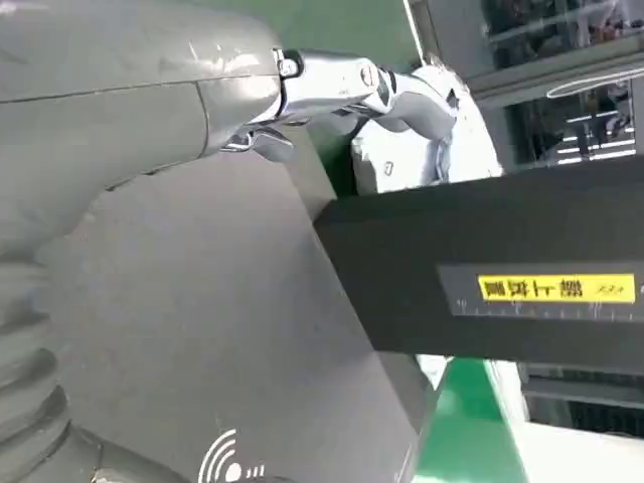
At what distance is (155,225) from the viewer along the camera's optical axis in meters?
0.21

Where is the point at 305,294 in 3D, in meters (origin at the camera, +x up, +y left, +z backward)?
(-0.037, 0.011, -0.305)

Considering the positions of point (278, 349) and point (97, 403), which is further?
point (278, 349)

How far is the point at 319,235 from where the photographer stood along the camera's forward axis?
32.1cm

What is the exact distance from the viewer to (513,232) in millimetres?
240

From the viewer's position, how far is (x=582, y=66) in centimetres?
188.5

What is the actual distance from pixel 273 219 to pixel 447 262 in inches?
4.60

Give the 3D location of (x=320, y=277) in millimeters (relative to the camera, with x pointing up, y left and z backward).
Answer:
(-26, 1, -321)

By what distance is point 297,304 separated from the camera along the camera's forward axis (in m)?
0.30

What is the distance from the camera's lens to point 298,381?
0.29 m

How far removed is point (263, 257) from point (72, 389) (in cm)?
12.6

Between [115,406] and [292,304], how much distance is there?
12.8 centimetres

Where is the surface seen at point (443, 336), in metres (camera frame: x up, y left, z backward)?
(-0.071, -0.090, -0.316)

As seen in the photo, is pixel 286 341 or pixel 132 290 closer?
pixel 132 290

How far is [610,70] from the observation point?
1.81 metres

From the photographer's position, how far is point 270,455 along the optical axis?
26.5cm

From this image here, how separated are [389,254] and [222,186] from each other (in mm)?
120

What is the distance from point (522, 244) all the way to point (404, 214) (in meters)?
0.07

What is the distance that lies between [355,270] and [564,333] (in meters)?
0.15

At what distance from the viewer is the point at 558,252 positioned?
233 mm

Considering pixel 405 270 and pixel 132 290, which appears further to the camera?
pixel 405 270
